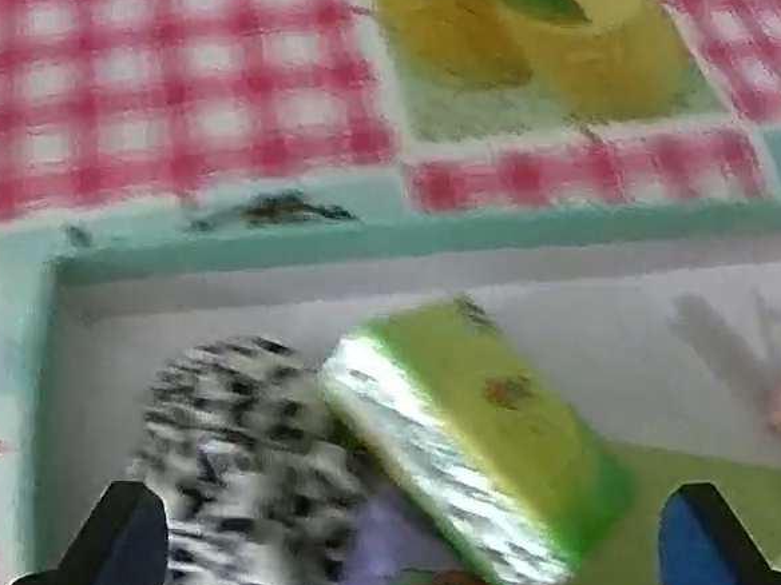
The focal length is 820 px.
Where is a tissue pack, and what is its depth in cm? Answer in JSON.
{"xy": [472, 448], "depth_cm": 15.2}
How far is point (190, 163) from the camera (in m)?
0.222
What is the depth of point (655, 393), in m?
0.211
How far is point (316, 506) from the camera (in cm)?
15.0
